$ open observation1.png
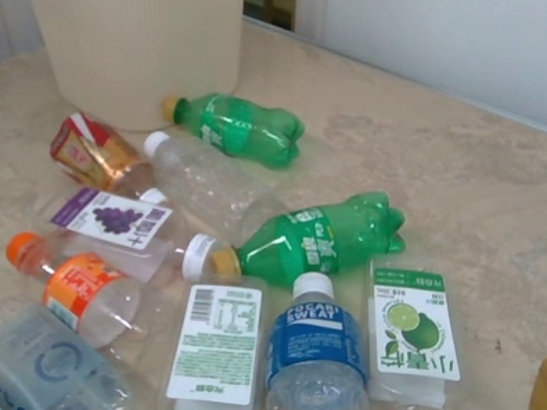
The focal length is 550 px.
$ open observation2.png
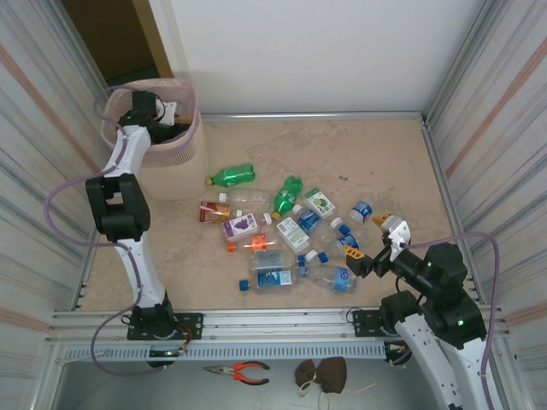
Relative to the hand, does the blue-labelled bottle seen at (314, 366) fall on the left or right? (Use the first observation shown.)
Right
